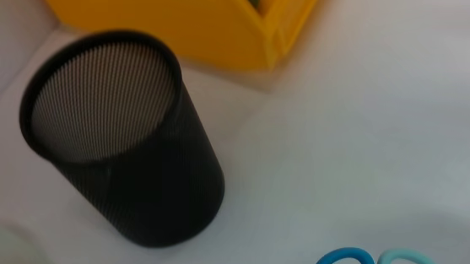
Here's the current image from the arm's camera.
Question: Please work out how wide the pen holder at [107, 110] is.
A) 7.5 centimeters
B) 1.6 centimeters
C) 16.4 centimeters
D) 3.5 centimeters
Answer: A

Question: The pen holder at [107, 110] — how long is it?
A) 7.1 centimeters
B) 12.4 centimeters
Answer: B

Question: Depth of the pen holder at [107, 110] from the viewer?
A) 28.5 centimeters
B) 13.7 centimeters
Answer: A

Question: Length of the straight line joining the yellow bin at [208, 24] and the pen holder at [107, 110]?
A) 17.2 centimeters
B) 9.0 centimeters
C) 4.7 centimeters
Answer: B

